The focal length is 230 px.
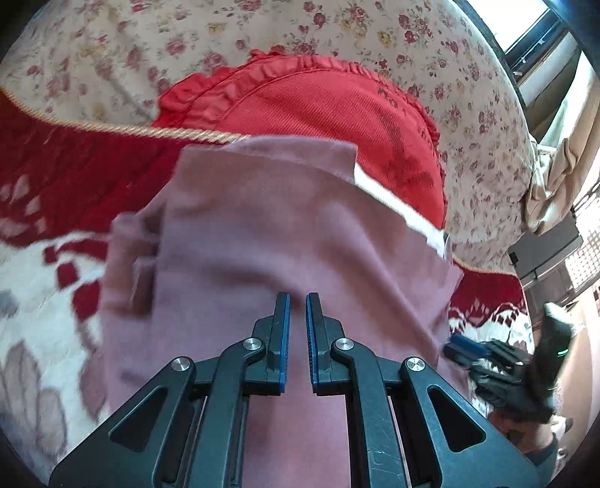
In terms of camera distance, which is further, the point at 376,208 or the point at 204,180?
the point at 376,208

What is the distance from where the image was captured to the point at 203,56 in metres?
0.19

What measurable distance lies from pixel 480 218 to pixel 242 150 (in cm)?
61.2

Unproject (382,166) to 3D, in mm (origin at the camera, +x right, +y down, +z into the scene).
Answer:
(82, -75, 201)

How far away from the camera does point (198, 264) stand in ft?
0.44

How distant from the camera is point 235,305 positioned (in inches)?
5.33

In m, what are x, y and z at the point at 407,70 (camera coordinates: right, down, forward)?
(0.176, -0.278, 0.258)

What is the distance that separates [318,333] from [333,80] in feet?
0.70

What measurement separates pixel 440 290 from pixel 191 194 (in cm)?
29.5

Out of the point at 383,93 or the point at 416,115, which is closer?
the point at 383,93

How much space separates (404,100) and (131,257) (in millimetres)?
316

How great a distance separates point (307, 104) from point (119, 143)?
166 mm

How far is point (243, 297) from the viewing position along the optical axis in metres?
0.14

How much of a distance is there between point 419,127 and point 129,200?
30.7cm

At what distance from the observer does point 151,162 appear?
145 mm

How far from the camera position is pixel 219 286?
13.5 cm

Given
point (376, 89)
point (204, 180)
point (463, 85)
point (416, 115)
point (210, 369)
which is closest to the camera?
point (210, 369)

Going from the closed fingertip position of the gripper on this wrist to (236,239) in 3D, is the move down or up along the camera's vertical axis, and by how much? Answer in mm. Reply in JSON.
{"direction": "up", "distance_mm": 39}

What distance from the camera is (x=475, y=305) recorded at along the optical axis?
0.42 metres

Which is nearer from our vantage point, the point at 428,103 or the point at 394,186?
the point at 394,186

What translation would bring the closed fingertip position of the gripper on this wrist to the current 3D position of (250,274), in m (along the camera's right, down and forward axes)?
(-0.029, -0.017, 0.014)

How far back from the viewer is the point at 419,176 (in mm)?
226

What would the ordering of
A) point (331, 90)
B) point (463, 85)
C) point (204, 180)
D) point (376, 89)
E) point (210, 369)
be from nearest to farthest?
1. point (210, 369)
2. point (204, 180)
3. point (331, 90)
4. point (376, 89)
5. point (463, 85)

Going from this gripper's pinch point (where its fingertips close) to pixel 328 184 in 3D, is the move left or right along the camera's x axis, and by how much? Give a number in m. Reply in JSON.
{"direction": "right", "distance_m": 0.023}

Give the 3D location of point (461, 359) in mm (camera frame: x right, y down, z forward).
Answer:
(199, 137, 201)

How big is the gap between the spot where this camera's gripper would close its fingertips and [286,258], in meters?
0.04

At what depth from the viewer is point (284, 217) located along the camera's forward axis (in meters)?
0.15
